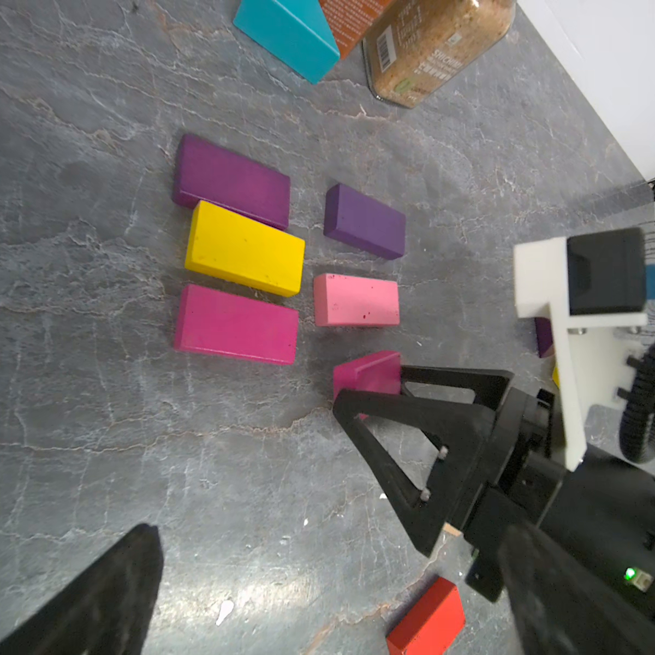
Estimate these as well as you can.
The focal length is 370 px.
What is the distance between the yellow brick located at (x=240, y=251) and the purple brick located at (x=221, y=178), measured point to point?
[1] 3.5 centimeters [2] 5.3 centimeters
1
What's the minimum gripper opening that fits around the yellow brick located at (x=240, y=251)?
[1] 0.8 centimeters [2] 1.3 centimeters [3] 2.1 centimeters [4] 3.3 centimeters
4
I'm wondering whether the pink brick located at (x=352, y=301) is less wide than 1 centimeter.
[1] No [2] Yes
1
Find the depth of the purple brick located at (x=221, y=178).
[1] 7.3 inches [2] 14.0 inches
1
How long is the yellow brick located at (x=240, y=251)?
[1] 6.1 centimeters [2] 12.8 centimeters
1
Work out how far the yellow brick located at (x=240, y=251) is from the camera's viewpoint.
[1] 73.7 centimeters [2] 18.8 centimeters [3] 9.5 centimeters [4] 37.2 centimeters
2
